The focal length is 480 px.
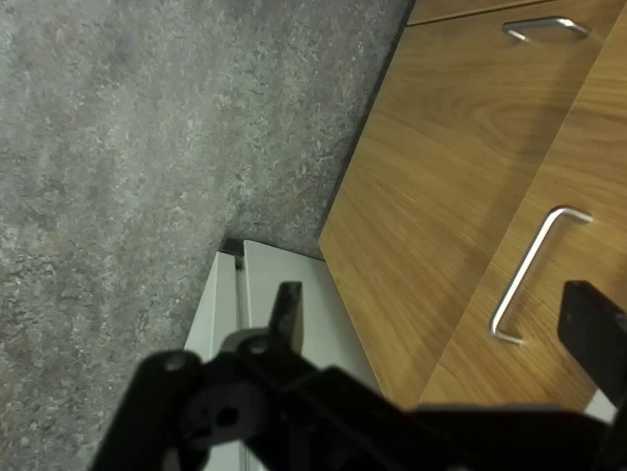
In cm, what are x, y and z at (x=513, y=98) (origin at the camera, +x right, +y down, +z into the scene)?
(19.5, -13.4, 46.0)

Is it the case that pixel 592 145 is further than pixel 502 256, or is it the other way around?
pixel 502 256

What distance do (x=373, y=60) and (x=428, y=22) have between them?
230mm

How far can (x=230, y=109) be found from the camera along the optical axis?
98.4cm

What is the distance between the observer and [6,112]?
3.110 ft

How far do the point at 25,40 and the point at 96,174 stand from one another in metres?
0.266

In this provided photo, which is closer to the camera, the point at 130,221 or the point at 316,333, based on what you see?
the point at 316,333

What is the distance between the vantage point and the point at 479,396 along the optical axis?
365 mm

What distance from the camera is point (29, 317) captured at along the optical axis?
1.107 m

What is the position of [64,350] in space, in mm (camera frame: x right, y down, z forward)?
(-577, 266, 1141)

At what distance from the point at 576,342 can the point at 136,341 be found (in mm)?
1137

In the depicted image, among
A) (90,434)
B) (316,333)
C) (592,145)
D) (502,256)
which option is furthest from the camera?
(90,434)

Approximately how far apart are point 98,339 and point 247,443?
3.756 feet

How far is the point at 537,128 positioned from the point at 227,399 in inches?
15.39

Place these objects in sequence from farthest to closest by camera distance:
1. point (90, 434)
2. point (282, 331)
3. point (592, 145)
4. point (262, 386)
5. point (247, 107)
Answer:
point (90, 434), point (247, 107), point (592, 145), point (282, 331), point (262, 386)

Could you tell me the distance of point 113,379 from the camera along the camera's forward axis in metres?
1.176

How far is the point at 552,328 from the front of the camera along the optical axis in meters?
0.319

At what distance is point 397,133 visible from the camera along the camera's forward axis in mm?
731

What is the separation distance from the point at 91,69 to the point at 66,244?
37.2 centimetres

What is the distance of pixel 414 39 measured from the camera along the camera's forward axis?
797 millimetres

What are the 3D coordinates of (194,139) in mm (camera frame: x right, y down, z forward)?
(-244, -197, 998)

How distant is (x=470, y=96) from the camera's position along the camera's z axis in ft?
1.794

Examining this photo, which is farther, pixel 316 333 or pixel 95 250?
pixel 95 250
